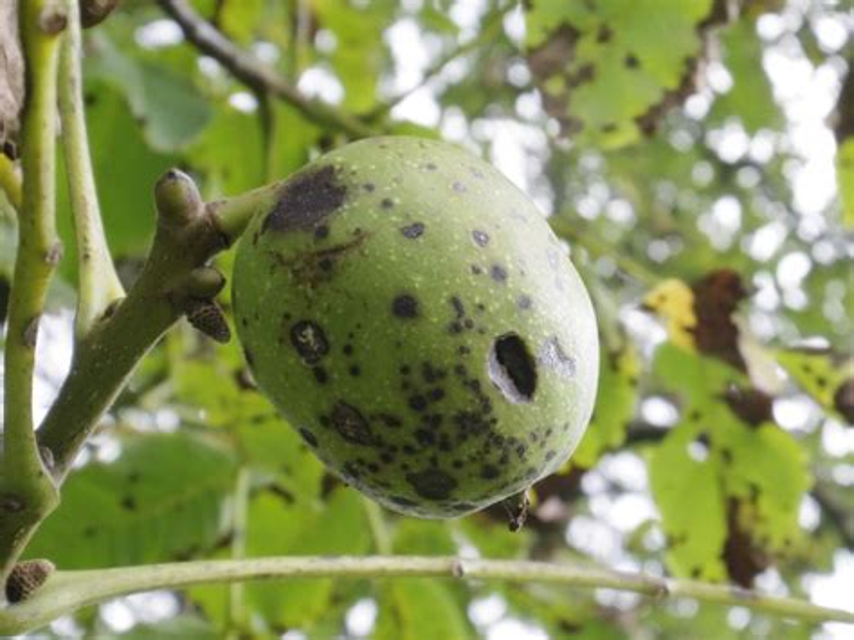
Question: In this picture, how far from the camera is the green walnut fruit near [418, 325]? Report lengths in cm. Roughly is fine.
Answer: 23

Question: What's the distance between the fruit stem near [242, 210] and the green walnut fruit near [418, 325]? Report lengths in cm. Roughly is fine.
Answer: 3

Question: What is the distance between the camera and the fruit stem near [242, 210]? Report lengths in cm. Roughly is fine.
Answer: 24

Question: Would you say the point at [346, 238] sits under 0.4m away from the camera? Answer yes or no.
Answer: yes

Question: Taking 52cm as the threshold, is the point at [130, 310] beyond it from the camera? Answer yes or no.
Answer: no

